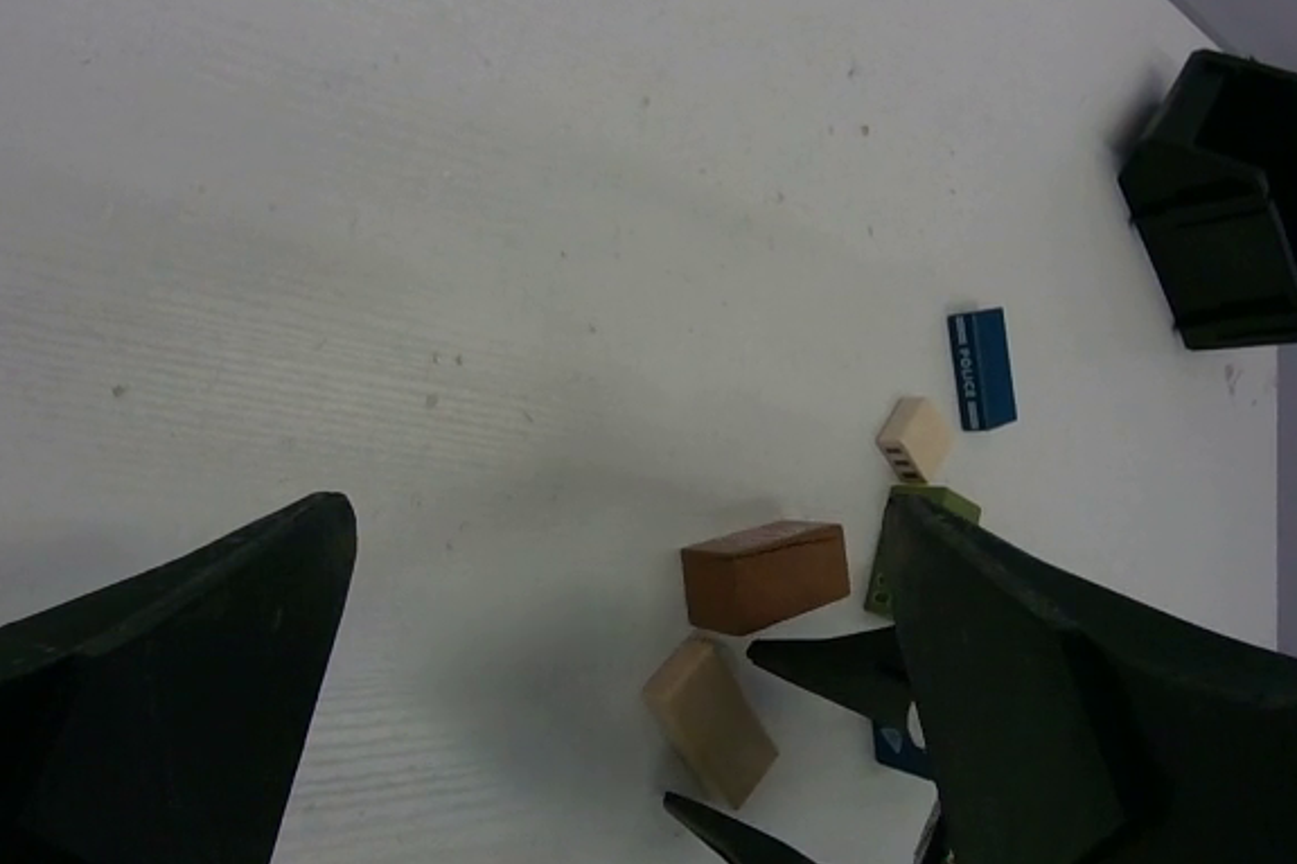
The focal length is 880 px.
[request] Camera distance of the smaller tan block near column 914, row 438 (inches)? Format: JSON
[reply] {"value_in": 15.9}
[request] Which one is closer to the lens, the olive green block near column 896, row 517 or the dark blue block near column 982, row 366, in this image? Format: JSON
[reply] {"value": "olive green block"}
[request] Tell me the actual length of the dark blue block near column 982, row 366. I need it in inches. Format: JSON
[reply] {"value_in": 2.3}
